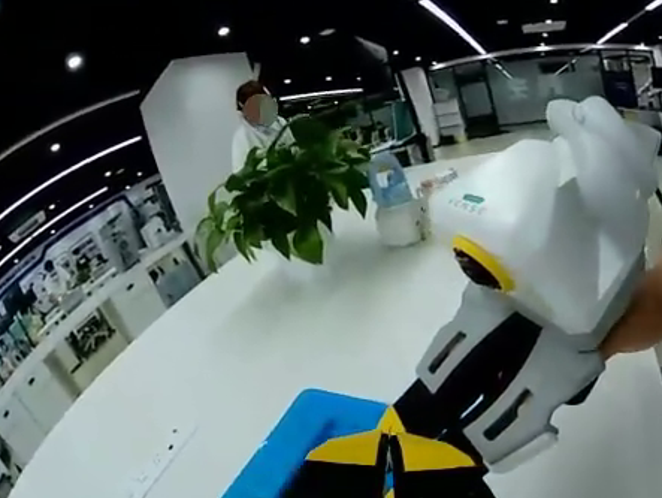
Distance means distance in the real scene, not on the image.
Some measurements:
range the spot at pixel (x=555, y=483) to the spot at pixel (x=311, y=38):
4.502 m
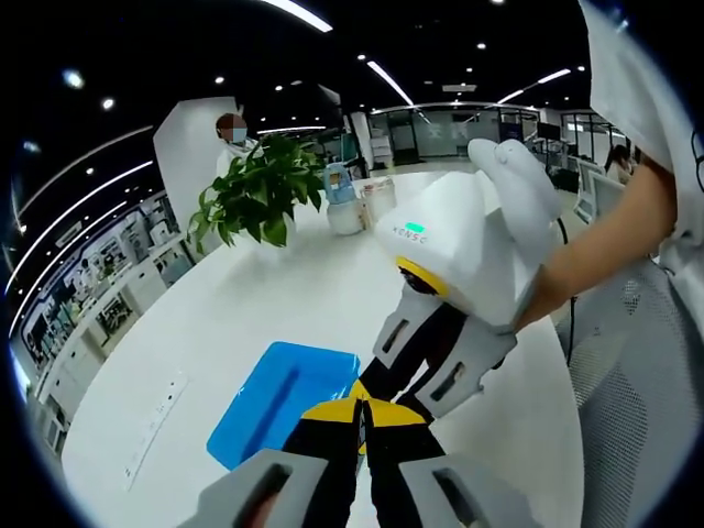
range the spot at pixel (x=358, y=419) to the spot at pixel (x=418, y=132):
5.875 m
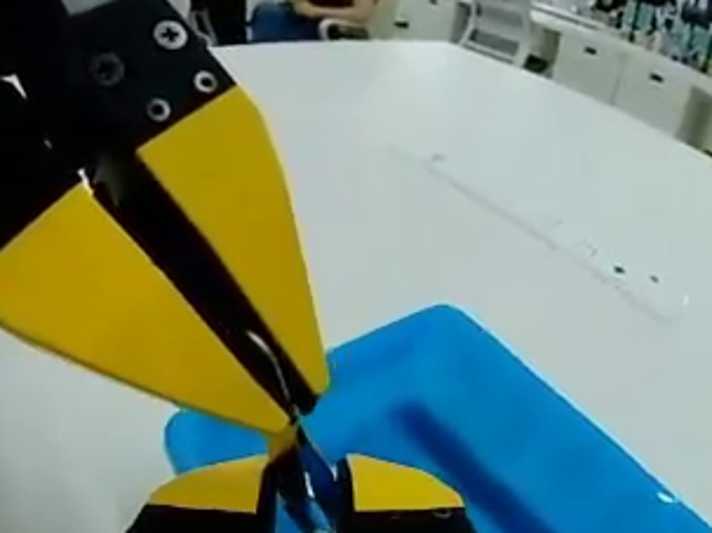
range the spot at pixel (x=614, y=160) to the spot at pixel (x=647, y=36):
4.091 m
